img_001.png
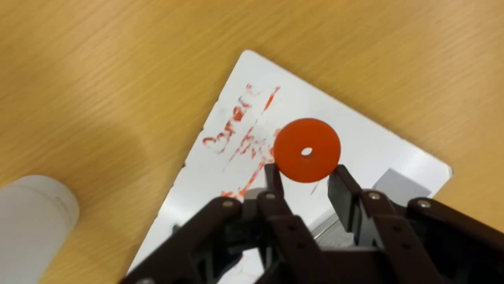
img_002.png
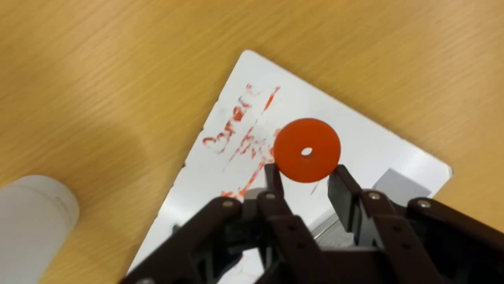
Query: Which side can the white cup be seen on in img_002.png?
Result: left
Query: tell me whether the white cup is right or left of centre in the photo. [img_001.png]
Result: left
